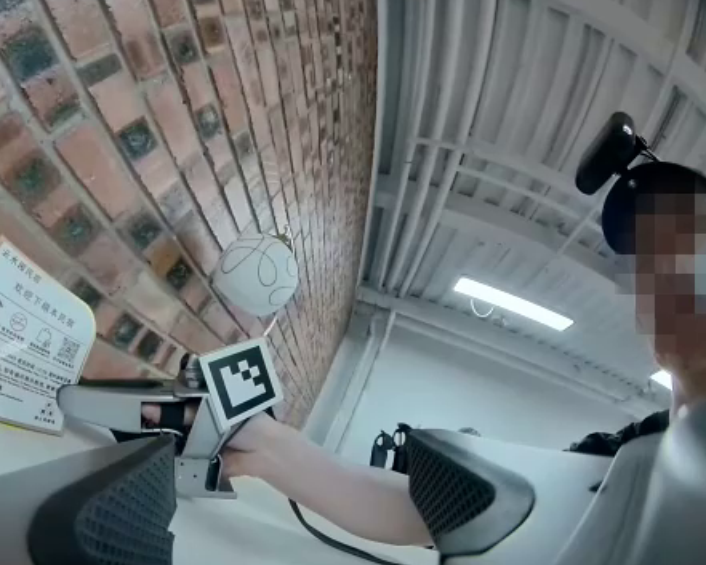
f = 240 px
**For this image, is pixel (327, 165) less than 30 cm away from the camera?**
No

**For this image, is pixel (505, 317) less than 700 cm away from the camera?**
Yes

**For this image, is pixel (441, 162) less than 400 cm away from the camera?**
Yes

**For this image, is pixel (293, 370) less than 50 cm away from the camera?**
No

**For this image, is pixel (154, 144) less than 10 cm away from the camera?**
No

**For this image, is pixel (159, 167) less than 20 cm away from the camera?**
No

